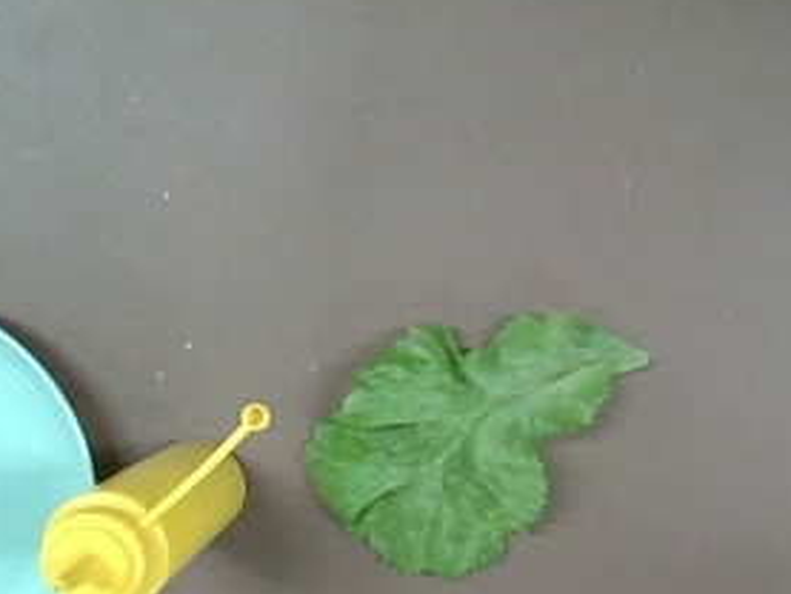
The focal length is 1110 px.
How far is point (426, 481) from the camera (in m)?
0.544
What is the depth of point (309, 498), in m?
0.552
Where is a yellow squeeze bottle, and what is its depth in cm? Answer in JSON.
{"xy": [124, 538], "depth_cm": 39.7}
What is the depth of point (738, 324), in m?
0.551
